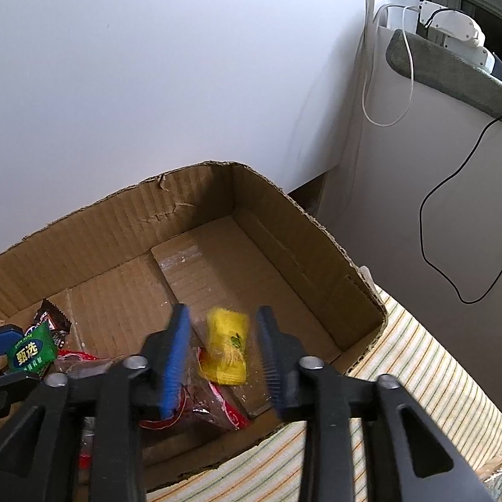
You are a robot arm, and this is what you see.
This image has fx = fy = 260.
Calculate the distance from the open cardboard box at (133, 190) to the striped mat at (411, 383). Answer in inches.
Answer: 9.8 inches
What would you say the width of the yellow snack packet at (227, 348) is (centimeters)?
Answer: 2.5 centimeters
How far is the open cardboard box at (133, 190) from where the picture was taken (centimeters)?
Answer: 18.1 centimeters
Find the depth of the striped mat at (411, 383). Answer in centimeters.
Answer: 13.2 centimeters
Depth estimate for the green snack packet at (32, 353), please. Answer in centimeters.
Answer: 9.7 centimeters
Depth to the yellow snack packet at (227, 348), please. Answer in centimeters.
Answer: 14.3 centimeters
